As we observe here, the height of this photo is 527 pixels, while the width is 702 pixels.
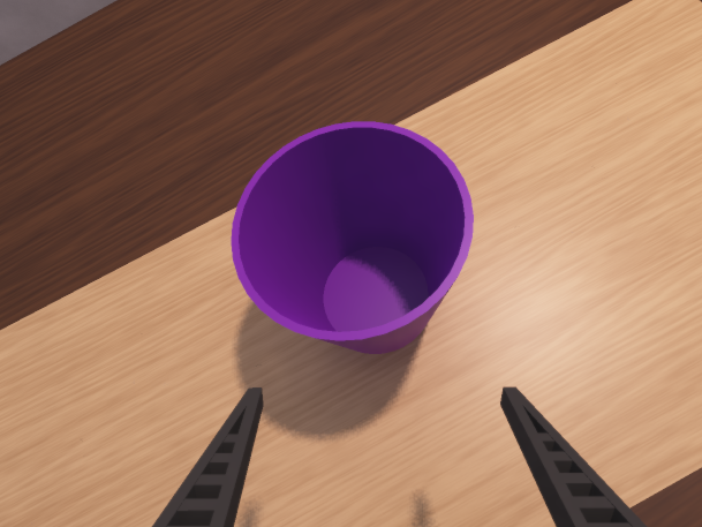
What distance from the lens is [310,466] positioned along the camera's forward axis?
0.710 feet

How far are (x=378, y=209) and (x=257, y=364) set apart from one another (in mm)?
106

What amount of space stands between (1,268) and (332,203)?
0.241m

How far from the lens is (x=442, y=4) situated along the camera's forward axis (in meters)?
0.324

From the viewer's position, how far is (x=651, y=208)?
238mm

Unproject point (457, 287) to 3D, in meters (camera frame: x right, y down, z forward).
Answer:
(0.057, 0.013, 0.239)

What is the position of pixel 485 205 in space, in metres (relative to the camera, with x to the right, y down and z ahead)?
(0.077, -0.033, 0.255)

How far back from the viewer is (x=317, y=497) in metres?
0.211

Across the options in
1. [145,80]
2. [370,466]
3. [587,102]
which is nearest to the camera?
[370,466]

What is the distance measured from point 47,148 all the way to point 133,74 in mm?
85

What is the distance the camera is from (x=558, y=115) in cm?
27.0

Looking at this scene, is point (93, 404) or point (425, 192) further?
point (93, 404)

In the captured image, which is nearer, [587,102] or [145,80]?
[587,102]

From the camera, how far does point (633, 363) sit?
8.27 inches

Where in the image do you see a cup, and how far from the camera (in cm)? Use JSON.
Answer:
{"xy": [353, 234], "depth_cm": 24.0}

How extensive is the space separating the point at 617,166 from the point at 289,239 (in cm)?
18.8

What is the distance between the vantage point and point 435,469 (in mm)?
207

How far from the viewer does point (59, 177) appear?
32.2 cm
